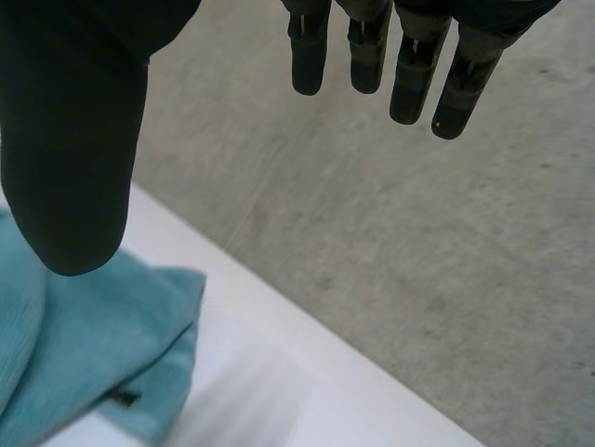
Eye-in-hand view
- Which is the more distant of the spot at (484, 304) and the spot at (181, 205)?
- the spot at (181, 205)
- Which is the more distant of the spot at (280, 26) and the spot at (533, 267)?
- the spot at (280, 26)
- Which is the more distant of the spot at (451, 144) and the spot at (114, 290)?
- the spot at (451, 144)
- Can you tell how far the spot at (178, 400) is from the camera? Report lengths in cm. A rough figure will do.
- 34 cm
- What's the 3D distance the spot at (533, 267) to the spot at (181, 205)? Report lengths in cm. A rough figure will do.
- 67 cm
